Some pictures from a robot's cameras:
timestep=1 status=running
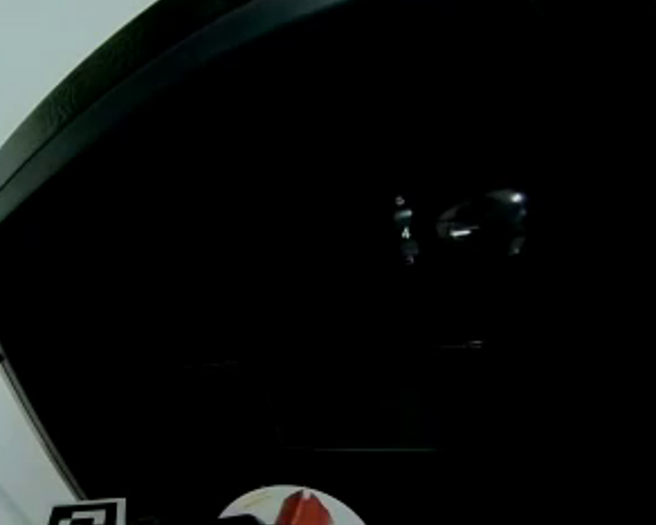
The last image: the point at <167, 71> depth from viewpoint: 10.4 centimeters.
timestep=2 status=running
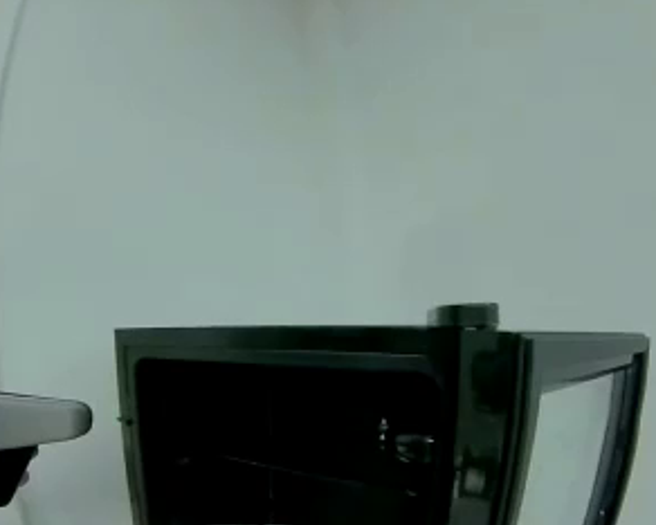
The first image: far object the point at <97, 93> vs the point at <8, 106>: The point at <8, 106>.
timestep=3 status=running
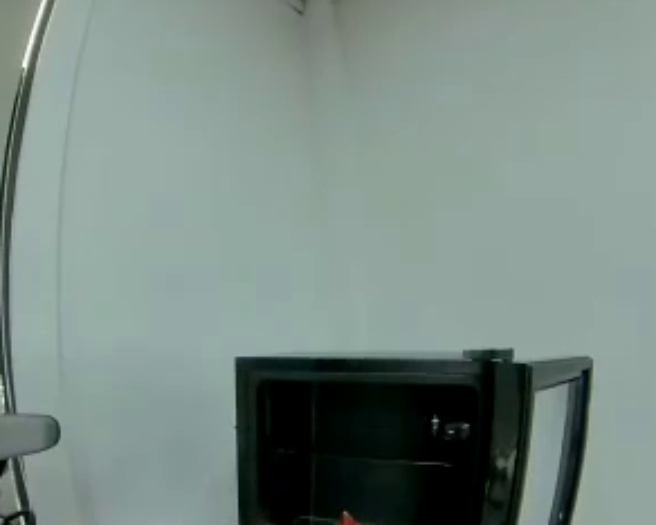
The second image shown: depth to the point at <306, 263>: 110.9 centimeters.
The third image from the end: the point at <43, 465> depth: 41.2 centimeters.
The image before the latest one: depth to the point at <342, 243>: 111.1 centimeters.
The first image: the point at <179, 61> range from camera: 10.3 centimeters.
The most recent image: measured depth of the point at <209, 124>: 102.9 centimeters.
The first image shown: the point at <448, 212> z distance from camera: 14.6 centimeters.
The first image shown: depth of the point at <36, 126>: 12.2 centimeters.
